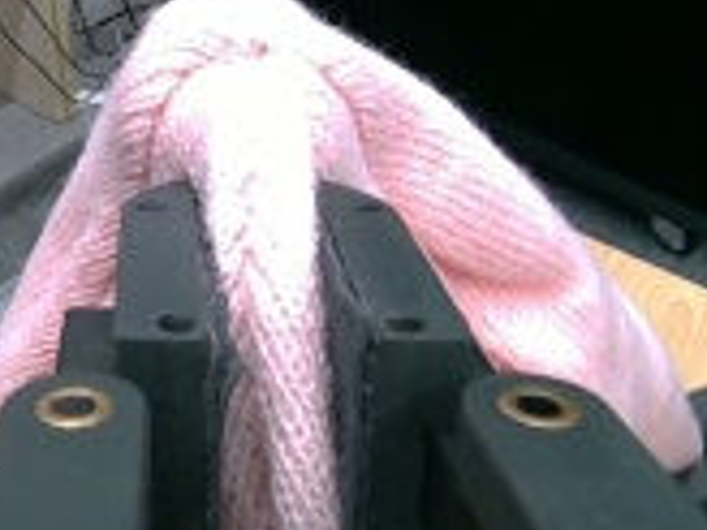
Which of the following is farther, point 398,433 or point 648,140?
point 648,140

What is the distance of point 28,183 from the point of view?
1.581 m

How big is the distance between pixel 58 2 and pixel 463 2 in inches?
27.57

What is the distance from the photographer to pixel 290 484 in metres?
0.086

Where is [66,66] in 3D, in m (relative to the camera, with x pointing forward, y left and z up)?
(1.687, 0.538, 0.374)

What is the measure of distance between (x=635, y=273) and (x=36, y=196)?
1173mm

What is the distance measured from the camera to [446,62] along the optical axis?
1.590 m

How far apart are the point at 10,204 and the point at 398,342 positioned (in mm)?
1572

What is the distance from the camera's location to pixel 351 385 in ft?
0.278

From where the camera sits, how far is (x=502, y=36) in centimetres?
149.3

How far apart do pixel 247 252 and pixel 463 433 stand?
0.092ft

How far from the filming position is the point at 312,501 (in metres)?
0.086

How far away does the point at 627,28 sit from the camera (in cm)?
135.6

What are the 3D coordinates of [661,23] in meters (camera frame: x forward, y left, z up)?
(1.326, -0.397, 0.322)

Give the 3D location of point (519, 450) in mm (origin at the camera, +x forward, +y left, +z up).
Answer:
(70, -11, -13)

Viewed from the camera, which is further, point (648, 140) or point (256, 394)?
point (648, 140)

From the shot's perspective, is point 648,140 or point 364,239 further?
point 648,140

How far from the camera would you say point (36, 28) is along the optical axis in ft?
5.276

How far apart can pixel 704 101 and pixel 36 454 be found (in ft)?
4.583

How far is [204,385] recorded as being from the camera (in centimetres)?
7.9

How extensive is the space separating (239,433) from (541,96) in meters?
1.484
